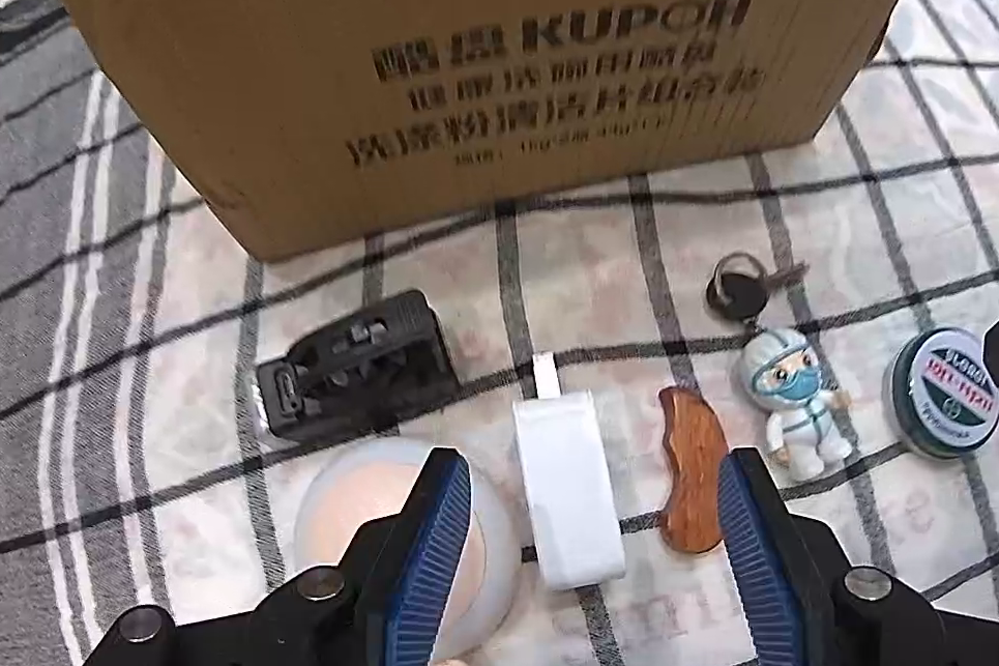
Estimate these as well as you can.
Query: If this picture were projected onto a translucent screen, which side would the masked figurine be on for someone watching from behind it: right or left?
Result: left
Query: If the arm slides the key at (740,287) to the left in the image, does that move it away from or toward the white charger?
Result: toward
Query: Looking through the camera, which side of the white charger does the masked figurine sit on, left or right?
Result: right
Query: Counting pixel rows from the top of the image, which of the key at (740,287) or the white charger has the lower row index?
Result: the key
